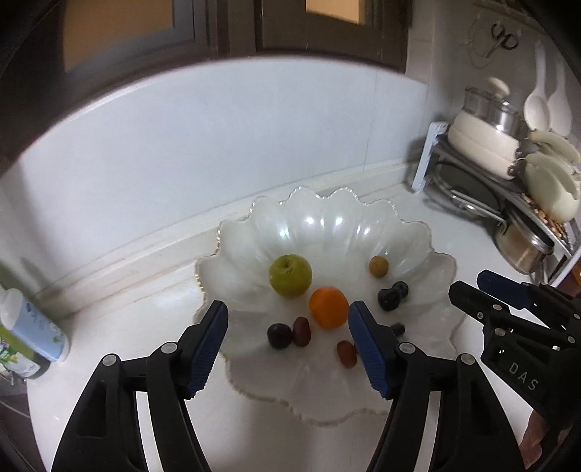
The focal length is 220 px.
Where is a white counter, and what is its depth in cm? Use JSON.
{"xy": [120, 327], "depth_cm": 22.7}
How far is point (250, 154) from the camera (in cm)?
26.9
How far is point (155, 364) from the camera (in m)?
0.061
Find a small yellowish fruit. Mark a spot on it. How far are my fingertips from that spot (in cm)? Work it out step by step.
Where the fingertips would meet: at (287, 304), depth ≈ 13.1 cm
Small yellowish fruit: at (378, 267), depth ≈ 26.6 cm
Forward = object depth - fingertip depth = 26.6 - 13.1 = 13.5 cm
Right of the fingertips ≈ 11.5 cm
Down from the fingertips ≈ -0.9 cm
Total distance = sqrt(forward^2 + right^2 + down^2) = sqrt(13.5^2 + 11.5^2 + (-0.9)^2) = 17.8 cm
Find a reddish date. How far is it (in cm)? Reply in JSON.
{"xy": [302, 332], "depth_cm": 21.4}
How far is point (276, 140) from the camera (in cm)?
27.3
